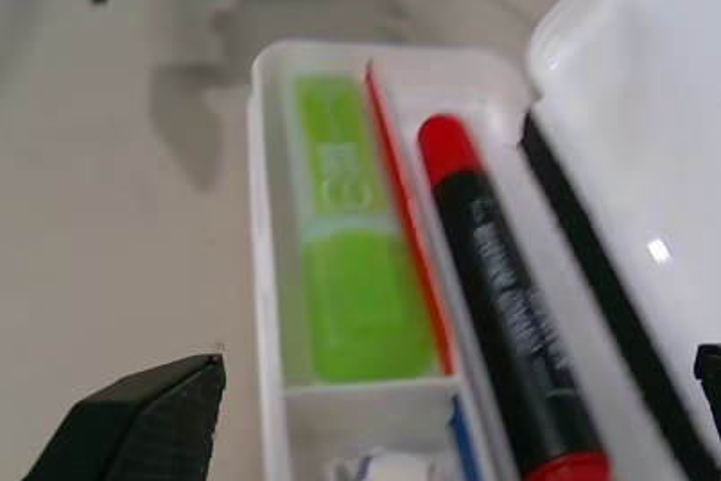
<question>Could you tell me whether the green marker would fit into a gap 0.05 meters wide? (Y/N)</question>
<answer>Y</answer>
